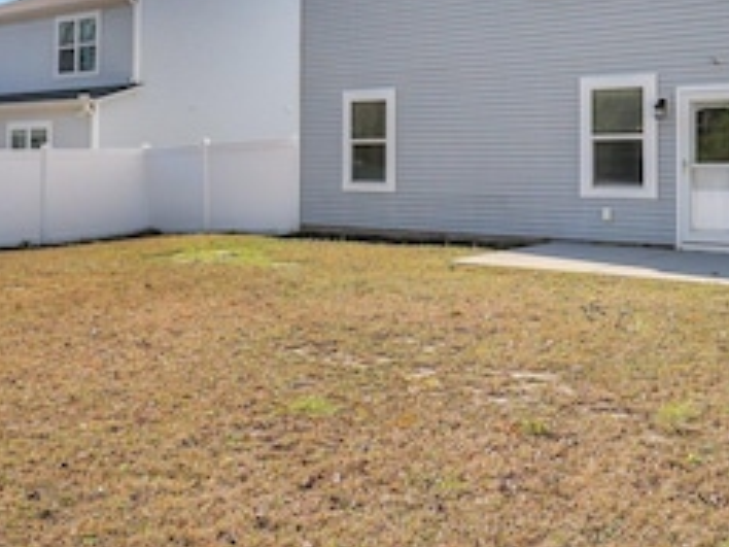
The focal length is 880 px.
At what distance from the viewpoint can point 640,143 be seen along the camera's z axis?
12495 mm

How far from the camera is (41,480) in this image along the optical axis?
14.5 ft

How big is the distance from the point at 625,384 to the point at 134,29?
740 inches

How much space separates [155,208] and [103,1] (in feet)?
25.4

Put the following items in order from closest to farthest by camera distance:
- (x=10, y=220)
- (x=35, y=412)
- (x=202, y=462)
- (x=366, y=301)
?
(x=202, y=462), (x=35, y=412), (x=366, y=301), (x=10, y=220)

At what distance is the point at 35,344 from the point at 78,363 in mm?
854

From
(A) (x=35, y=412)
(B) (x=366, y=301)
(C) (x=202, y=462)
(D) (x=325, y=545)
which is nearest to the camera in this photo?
(D) (x=325, y=545)

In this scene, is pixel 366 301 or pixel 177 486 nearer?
pixel 177 486

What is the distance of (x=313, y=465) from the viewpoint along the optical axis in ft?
14.9

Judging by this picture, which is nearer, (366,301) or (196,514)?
(196,514)

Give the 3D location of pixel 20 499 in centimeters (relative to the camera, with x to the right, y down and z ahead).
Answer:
(-156, 99, 423)

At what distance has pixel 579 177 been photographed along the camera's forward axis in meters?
13.1

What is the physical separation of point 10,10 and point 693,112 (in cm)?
2018

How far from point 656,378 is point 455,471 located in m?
2.04

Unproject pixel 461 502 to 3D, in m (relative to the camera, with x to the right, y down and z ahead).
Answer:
(0.43, 0.98, 4.08)

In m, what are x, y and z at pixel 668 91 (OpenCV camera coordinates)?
(4.32, -2.61, 12.14)

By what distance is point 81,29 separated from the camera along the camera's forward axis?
75.9 ft

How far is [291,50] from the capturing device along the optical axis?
25.0m

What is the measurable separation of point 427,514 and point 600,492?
0.81 meters

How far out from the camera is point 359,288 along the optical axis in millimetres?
9503

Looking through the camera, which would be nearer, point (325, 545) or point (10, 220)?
point (325, 545)

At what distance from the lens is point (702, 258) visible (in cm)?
1149

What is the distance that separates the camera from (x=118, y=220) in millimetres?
17048
